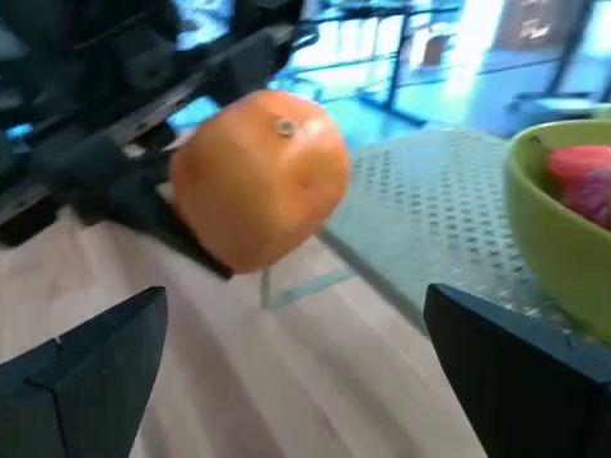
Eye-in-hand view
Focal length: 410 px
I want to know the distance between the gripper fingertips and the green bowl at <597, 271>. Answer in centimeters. 11.3 cm
